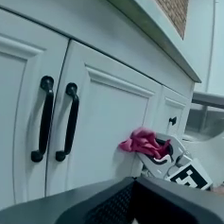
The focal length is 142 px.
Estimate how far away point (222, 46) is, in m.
1.374
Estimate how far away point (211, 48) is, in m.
1.441
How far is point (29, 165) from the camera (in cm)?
17.0
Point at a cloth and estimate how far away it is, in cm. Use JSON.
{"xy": [143, 141], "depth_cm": 31.8}
